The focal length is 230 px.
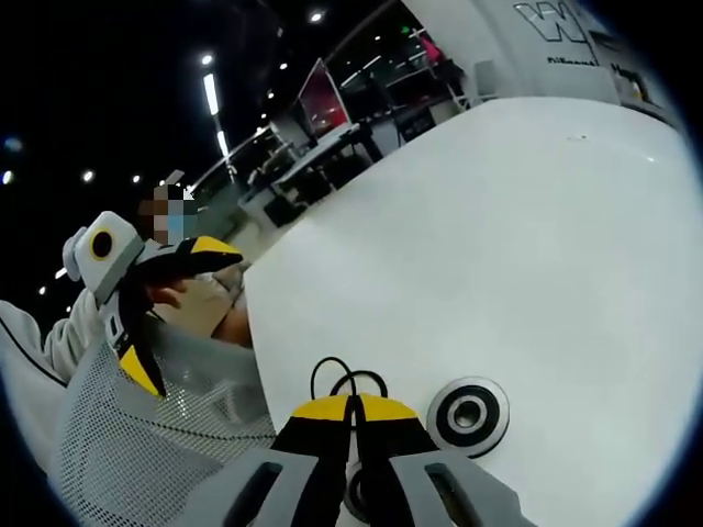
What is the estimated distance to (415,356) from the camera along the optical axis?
14.6cm

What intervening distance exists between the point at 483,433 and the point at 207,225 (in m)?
4.725

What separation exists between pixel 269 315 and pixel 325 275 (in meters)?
0.093

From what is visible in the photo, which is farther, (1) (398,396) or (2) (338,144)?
(2) (338,144)

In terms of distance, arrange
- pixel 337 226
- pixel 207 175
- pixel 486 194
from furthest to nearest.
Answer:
pixel 207 175 → pixel 337 226 → pixel 486 194

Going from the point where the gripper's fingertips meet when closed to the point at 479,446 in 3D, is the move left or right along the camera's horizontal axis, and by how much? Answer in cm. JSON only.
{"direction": "right", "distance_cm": 5.3}

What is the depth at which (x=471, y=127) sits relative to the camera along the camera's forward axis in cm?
44.8

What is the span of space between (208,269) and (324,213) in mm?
334

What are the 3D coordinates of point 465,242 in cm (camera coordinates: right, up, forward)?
(10.3, 3.4, 19.7)

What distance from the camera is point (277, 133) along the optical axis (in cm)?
321.3

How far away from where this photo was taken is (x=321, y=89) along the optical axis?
51.3 cm

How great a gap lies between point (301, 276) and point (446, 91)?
2.480m

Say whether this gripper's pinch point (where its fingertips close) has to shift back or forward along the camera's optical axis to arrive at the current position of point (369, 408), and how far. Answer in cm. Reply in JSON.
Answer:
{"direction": "back", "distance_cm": 3.9}

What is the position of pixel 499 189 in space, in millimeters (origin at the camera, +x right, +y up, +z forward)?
(172, 106, 223)

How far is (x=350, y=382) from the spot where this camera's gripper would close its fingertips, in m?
0.034

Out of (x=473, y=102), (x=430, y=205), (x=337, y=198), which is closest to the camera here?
(x=430, y=205)

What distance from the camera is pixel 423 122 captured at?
5.603ft

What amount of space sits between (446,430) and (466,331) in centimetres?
7.1

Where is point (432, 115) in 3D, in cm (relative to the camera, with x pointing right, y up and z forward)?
(72.1, 151.3, 168.0)

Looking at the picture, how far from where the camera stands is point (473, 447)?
0.246 feet

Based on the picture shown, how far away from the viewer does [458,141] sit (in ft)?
1.358

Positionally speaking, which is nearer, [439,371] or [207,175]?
[439,371]

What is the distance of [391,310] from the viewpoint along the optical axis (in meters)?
0.188

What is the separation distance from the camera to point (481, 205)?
219 millimetres

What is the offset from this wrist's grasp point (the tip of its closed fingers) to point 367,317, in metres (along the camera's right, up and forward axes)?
(0.007, 0.028, 0.071)

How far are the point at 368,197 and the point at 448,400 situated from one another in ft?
1.235
